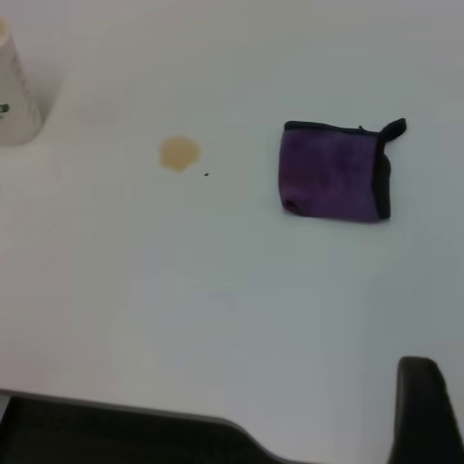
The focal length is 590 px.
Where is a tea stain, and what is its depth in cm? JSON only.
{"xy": [180, 153], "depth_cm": 61.6}
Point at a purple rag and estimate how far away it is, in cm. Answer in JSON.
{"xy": [334, 173], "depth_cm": 57.3}
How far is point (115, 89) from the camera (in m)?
0.665
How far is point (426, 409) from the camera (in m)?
0.101
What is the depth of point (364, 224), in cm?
56.6
